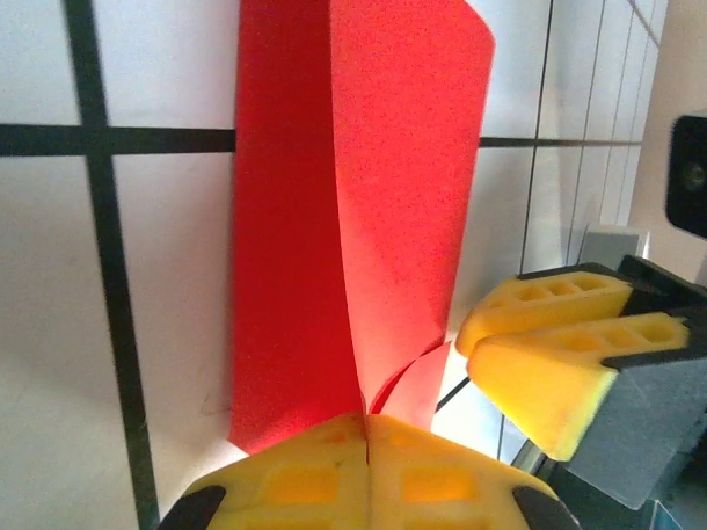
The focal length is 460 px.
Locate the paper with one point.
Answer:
(334, 164)

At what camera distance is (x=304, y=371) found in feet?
0.337

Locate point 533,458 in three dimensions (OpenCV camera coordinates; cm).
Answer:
(12.5, 13.4, 31.3)

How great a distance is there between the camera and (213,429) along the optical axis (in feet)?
0.297

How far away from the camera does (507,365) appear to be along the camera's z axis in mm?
138

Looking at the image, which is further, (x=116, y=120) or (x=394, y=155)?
(x=394, y=155)

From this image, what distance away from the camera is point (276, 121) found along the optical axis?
0.285ft

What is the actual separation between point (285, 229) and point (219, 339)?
2.5 centimetres

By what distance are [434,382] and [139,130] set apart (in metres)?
0.129

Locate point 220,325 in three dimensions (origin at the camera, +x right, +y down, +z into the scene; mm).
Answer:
(-25, 12, 88)

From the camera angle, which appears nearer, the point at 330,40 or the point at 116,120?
the point at 116,120

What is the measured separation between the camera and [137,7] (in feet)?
0.216

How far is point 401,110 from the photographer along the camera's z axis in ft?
0.385

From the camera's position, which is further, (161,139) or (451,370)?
(451,370)

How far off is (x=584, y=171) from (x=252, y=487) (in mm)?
318

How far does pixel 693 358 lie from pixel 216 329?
0.124 meters

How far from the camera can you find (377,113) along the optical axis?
0.110 m

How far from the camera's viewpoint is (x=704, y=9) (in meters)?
0.502
